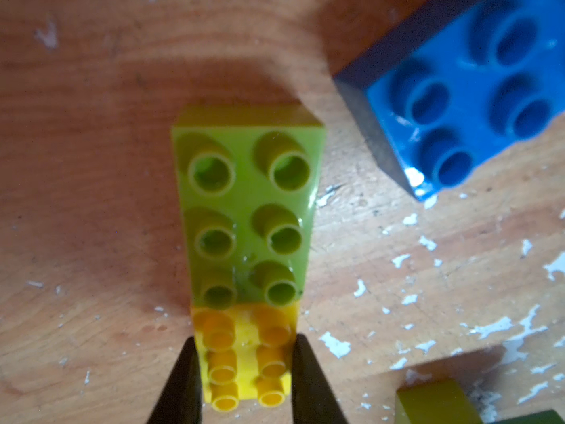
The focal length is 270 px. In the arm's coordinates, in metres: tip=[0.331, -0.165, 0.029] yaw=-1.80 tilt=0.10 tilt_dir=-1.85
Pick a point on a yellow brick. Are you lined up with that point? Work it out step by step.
Yellow brick: at (245, 356)
Where the gripper would land: (248, 350)
Error right in the picture ~ -0.001 m
Error up in the picture ~ 0.005 m, ignoring height (the point only appears below the landing spot because of the viewpoint)
Picture right, in the arm's axes = (cos(yaw), sin(yaw)) = (cos(-1.80), sin(-1.80)) = (-0.227, -0.974)
Picture up, in the arm's axes = (-sin(yaw), cos(yaw)) = (0.974, -0.227)
Move = error right * picture right + error up * picture up = -0.001 * (-0.227, -0.974) + 0.005 * (0.974, -0.227) = (0.005, 0.000) m
Target = tip + move = (0.331, -0.165) + (0.005, 0.000) = (0.336, -0.165) m
Distance to move = sqrt(0.005**2 + 0.000**2) = 0.005 m
Lined up (within 0.02 m)? 0.005 < 0.02, so yes
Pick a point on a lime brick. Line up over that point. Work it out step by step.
Lime brick: at (247, 204)
Where the gripper would land: (248, 350)
Error right in the picture ~ 0.000 m
Error up in the picture ~ 0.058 m
Picture right, in the arm's axes = (cos(yaw), sin(yaw)) = (cos(-1.80), sin(-1.80)) = (-0.227, -0.974)
Picture up, in the arm's axes = (-sin(yaw), cos(yaw)) = (0.974, -0.227)
Move = error right * picture right + error up * picture up = 0.000 * (-0.227, -0.974) + 0.058 * (0.974, -0.227) = (0.056, -0.013) m
Target = tip + move = (0.331, -0.165) + (0.056, -0.013) = (0.387, -0.178) m
Distance to move = sqrt(0.056**2 + (-0.013)**2) = 0.057 m
Lined up before moving (within 0.02 m)? 0.057 >= 0.02, so no
